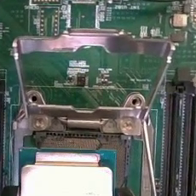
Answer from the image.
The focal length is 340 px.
What's the camera depth reading for point (50, 104)?
A) 309 mm B) 184 mm
=> B
Give me the depth of point (120, 101).
A) 296 mm B) 188 mm C) 119 mm D) 466 mm
=> B
Which is farther out, point (72, 165) or point (130, 18)?
A) point (130, 18) B) point (72, 165)
=> A
From where this photo was taken, how far away is point (94, 60)?
A) 186 mm B) 121 mm
=> A
